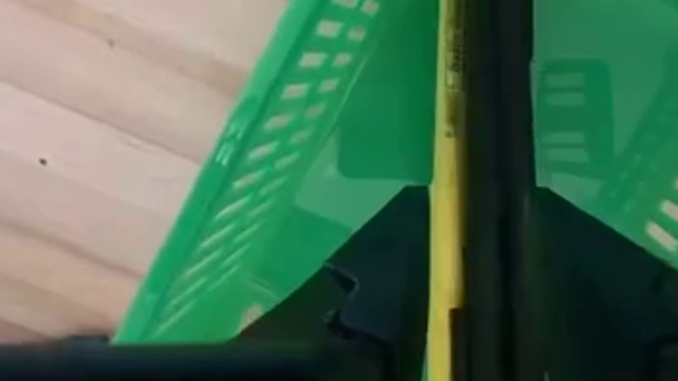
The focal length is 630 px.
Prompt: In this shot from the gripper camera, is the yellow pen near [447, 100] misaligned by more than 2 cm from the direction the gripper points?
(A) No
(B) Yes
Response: (A)

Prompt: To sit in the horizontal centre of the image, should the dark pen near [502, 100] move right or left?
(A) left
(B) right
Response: (A)

